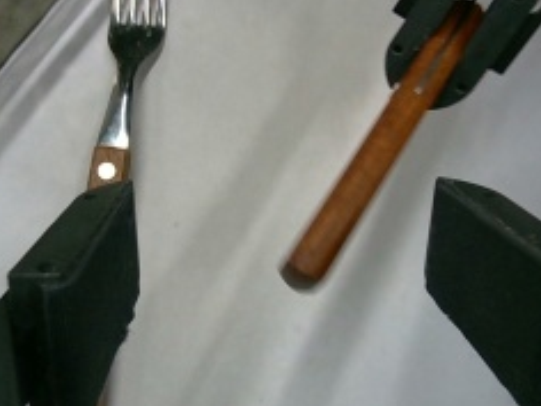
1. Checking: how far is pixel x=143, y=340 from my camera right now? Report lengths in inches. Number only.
6.5
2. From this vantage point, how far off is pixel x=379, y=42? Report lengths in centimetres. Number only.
22.1
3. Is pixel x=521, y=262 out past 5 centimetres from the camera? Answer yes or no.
Yes.
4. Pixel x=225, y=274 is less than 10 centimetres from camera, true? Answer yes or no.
No.
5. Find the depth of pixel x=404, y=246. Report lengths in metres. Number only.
0.188
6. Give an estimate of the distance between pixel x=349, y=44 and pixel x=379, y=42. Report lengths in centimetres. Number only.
1.4
